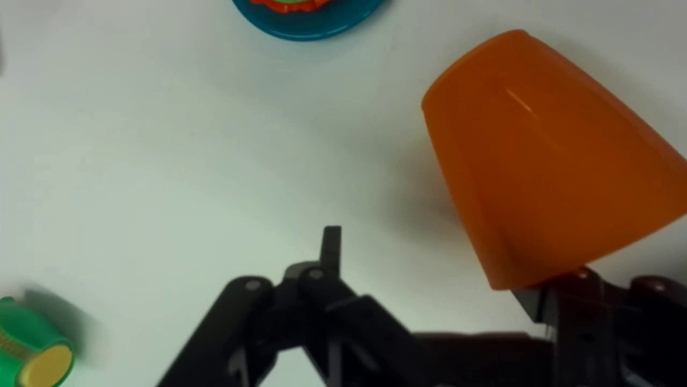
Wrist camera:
As for the surface at (59, 320) and the surface at (499, 269), the farther away is the surface at (59, 320).
As for the surface at (581, 212) and the surface at (426, 272), the farther away is the surface at (426, 272).
As for the surface at (187, 355) and the surface at (596, 269), the farther away is the surface at (596, 269).
The surface at (22, 365) is at a depth of 0.219 m.
